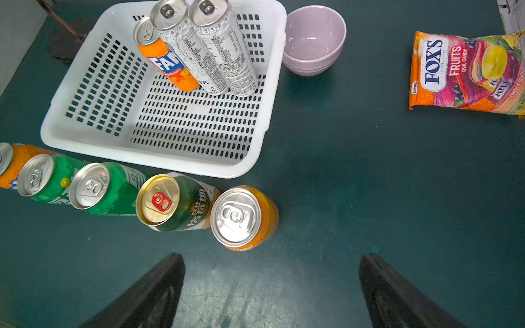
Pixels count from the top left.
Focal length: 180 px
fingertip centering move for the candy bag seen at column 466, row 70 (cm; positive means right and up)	+31, +8
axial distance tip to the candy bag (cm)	26
